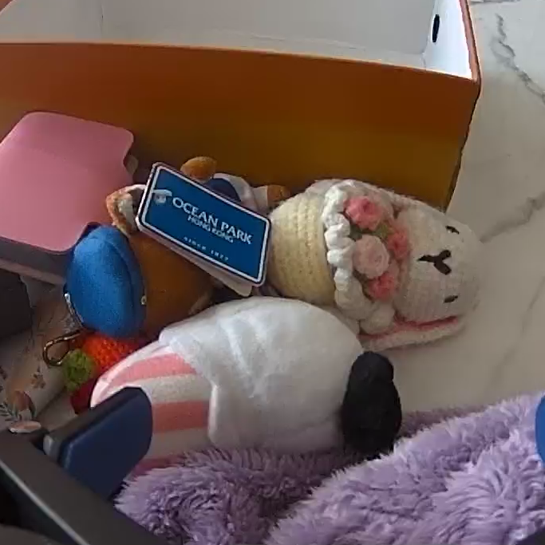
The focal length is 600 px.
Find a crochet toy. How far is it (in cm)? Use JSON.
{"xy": [357, 249], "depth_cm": 27.0}
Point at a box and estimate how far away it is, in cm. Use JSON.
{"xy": [163, 54], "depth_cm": 27.9}
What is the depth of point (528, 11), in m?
0.598
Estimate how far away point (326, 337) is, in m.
0.250
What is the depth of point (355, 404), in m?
0.240
